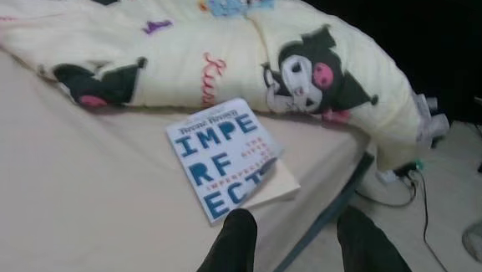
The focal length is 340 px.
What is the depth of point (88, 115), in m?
0.570
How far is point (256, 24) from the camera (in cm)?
63.9
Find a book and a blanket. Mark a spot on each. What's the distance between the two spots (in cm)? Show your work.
Book: pixel (227, 152), depth ~ 53.4 cm
Blanket: pixel (125, 37), depth ~ 65.3 cm
Offset across the image ~ 30.9 cm
Depth offset = 65.3 - 53.4 = 11.9 cm
Total distance = sqrt(offset across the image**2 + depth offset**2) = sqrt(30.9**2 + 11.9**2) = 33.1 cm
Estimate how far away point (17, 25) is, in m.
0.640
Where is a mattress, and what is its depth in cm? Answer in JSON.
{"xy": [106, 235], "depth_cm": 44.0}
